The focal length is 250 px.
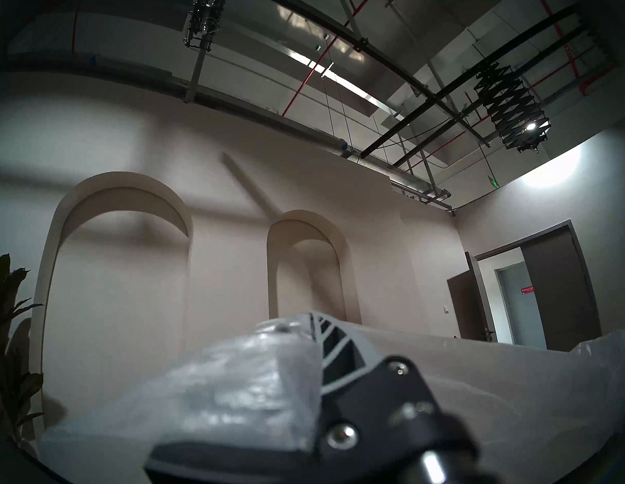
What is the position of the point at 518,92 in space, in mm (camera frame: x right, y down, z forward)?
(1324, -963, 1324)

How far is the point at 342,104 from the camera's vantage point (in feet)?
13.970

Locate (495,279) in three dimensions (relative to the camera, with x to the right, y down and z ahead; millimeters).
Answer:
(3770, 780, 4790)

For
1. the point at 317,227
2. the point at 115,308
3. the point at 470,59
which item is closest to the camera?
the point at 115,308

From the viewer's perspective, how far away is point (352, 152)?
2764 mm

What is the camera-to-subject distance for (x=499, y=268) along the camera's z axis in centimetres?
475.9

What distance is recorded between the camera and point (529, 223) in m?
3.039

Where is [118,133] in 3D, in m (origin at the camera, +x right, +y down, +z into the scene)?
(-1.285, -0.720, 1.448)

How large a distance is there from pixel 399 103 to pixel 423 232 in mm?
2597

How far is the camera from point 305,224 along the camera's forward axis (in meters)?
2.288

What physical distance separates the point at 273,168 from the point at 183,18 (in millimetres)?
2624

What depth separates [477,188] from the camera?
5.500 metres

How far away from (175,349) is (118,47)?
3898 millimetres

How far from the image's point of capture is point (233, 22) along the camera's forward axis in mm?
2903

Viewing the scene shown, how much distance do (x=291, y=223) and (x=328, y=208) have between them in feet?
1.180

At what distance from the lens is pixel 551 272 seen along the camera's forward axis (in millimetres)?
2695

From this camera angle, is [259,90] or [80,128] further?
[259,90]

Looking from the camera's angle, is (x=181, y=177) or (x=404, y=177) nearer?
(x=181, y=177)

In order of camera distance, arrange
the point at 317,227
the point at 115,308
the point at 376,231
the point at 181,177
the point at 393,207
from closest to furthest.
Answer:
the point at 115,308
the point at 181,177
the point at 317,227
the point at 376,231
the point at 393,207

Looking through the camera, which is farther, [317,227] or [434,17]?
[434,17]

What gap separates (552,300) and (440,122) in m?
3.869

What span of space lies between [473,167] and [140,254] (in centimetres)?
676.7

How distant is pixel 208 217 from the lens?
5.264 feet
